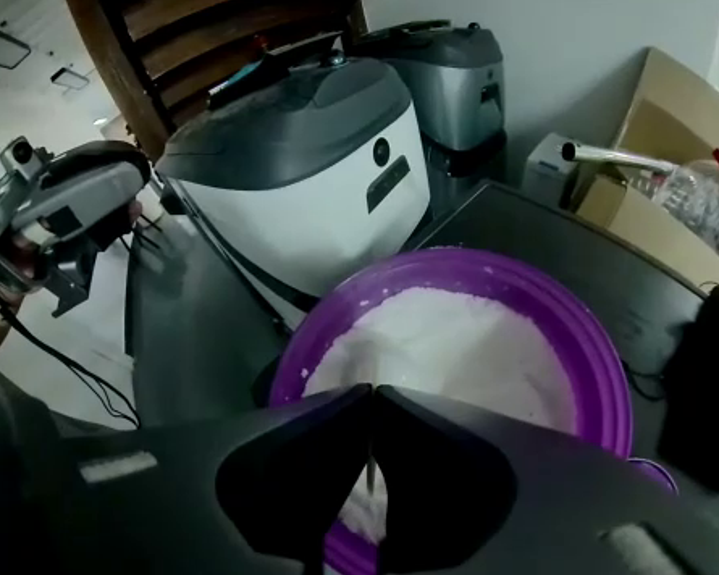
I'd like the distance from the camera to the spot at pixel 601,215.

Roughly 35.8 cm.

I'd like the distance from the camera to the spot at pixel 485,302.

Roughly 14.3 cm.

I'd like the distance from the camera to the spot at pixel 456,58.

Roughly 52.5 cm.

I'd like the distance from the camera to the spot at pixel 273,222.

Roughly 38.0 cm.

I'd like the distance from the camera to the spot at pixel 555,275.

Roughly 26.7 cm.

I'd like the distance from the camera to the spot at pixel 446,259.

Roughly 14.1 cm.

